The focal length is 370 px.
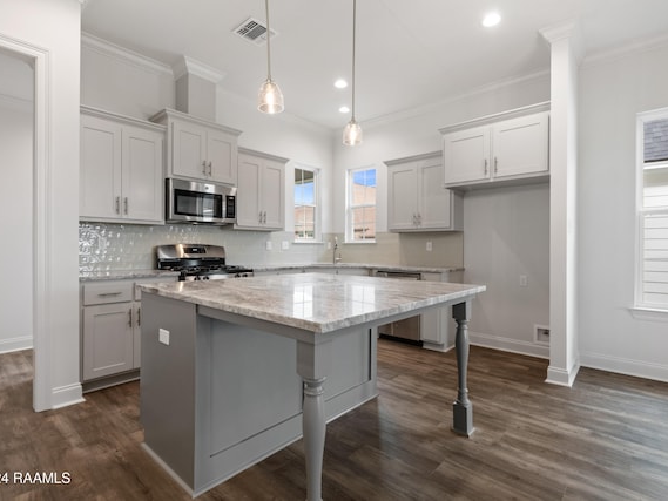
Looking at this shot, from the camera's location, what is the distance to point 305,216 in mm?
5702

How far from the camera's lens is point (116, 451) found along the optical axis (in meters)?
2.11

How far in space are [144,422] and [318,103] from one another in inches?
163

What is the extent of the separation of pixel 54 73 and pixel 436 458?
3.62m

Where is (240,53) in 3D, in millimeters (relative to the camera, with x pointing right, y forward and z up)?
(-931, 3656, 1963)

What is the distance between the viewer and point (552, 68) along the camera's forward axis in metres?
3.16

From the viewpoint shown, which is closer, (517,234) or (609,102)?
(609,102)

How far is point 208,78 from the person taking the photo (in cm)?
403

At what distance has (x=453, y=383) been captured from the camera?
3160 mm

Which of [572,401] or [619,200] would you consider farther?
[619,200]

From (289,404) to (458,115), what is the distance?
3957 mm

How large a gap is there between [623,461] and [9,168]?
5.99 meters

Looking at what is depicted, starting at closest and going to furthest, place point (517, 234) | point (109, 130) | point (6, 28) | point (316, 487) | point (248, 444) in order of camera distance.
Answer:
point (316, 487), point (248, 444), point (6, 28), point (109, 130), point (517, 234)

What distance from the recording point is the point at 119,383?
124 inches

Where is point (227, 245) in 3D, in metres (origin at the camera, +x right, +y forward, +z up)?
(-1.30, 4.50, 0.06)

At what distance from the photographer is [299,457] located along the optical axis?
206 cm

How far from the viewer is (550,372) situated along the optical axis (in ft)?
10.4

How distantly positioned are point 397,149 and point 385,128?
40cm

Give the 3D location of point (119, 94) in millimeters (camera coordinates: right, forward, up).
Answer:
(-2121, 3658, 1544)

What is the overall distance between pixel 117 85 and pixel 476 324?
468 cm

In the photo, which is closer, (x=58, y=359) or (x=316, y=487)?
(x=316, y=487)

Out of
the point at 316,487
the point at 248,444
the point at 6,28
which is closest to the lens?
the point at 316,487

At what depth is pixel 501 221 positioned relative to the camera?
418cm
